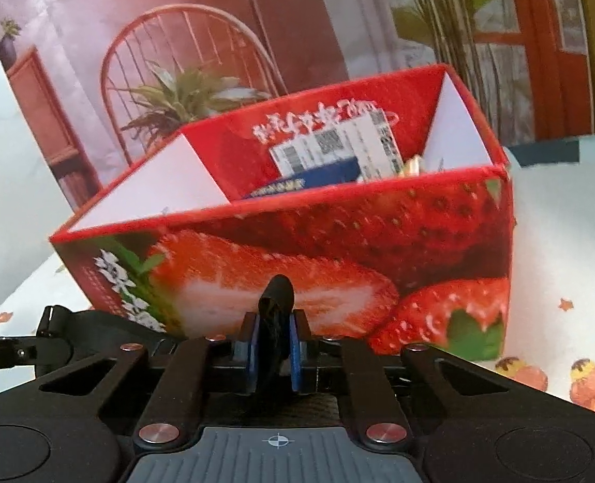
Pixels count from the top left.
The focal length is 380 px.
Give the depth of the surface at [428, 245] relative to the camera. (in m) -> 0.171 meters.
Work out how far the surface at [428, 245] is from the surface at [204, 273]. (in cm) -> 12.6 centimeters.
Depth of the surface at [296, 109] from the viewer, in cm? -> 38.0 centimeters.
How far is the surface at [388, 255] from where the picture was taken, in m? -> 0.180 meters.
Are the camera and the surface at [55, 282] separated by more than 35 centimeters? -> Yes.
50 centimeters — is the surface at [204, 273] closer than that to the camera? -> Yes.
